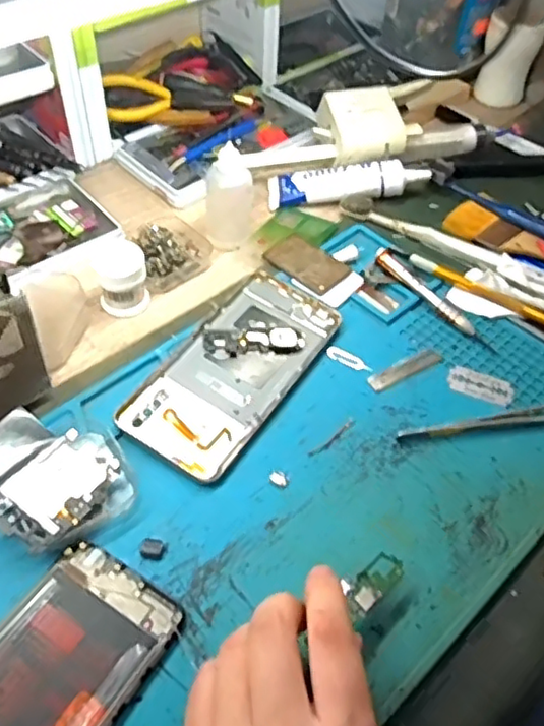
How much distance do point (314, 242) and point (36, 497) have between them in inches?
11.40

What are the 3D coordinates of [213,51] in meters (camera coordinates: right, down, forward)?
(-0.061, -0.321, 0.666)

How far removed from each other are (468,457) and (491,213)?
0.24 meters

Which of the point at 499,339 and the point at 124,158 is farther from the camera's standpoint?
the point at 124,158

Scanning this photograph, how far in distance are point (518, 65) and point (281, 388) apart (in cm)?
45.5

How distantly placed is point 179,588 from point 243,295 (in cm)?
21.0

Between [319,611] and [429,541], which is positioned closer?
[319,611]

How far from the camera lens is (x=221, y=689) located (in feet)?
0.85

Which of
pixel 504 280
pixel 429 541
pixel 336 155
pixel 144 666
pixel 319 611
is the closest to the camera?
pixel 319 611

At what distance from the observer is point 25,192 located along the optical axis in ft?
1.74

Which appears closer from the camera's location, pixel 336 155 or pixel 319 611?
pixel 319 611

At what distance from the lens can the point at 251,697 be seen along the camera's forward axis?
24.8 cm

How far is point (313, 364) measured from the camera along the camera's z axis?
0.44 metres

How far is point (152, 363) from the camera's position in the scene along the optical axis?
1.401 ft

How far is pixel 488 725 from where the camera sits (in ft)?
1.02

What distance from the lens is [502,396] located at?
16.93 inches

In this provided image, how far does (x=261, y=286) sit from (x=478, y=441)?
0.18 meters

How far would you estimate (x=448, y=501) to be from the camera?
37.8 cm

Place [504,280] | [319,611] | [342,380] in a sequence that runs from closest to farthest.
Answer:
[319,611], [342,380], [504,280]

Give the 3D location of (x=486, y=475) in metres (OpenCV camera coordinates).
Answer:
(0.127, 0.066, 0.390)

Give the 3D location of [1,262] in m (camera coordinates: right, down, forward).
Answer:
(-0.203, -0.075, 0.488)

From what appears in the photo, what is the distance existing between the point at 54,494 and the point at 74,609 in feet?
0.20

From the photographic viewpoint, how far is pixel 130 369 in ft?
1.40
